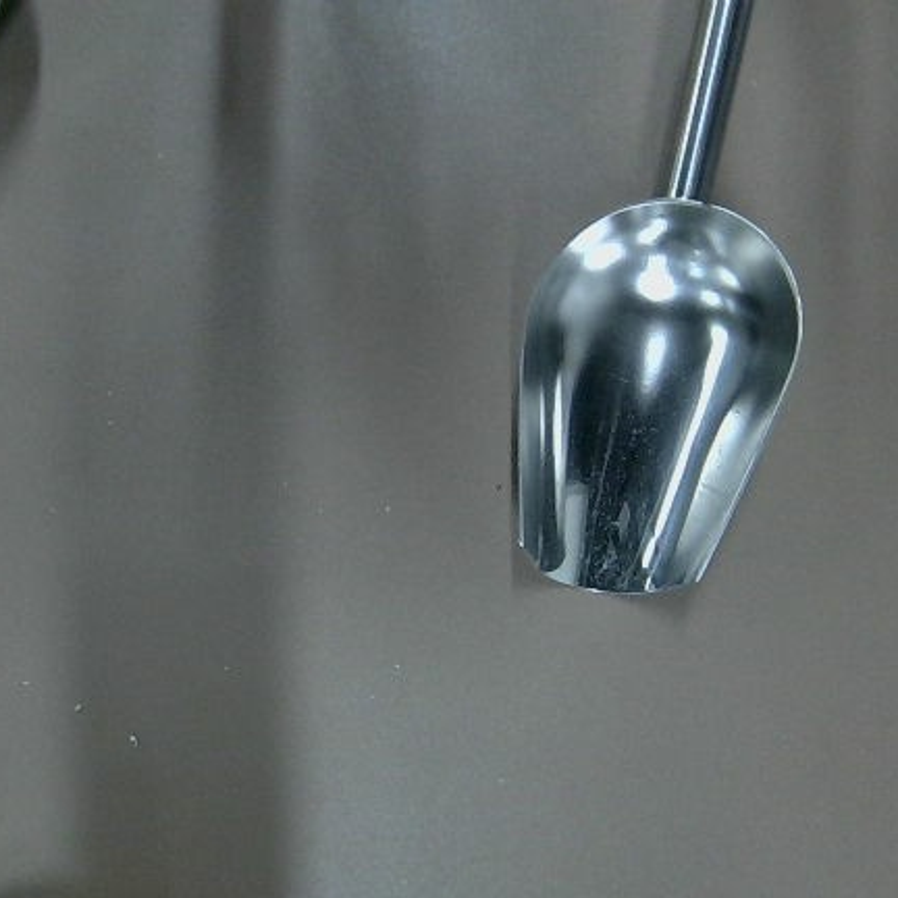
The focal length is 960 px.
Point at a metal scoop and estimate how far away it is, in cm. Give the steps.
Position in the image: (666, 317)
Edges: (560, 255), (798, 345)
Apparent size = sqrt((798 - 560)^2 + (345 - 255)^2) = 254 px
True size: about 8.9 cm
Distance = focal length * true size / apparent size = 960 * 8.9 / 254 = 33.6 cm
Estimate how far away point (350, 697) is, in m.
0.39
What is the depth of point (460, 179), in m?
0.39
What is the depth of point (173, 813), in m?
0.39
